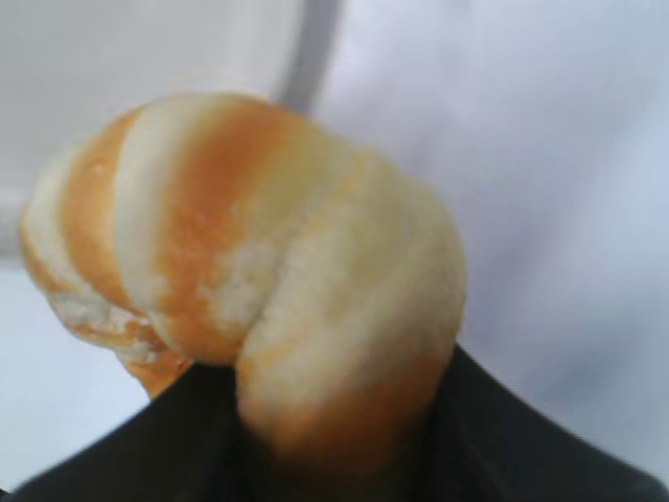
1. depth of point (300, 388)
Point (300, 388) sits about 2.8 in away.
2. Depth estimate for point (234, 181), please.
Point (234, 181) sits about 3.0 in away.
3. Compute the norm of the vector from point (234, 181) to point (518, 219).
It comes to 5.4 in.
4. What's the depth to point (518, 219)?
Around 7.3 in.
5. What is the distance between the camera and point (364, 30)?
Point (364, 30) sits about 6.8 in away.
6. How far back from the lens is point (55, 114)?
I'd estimate 7.4 in.
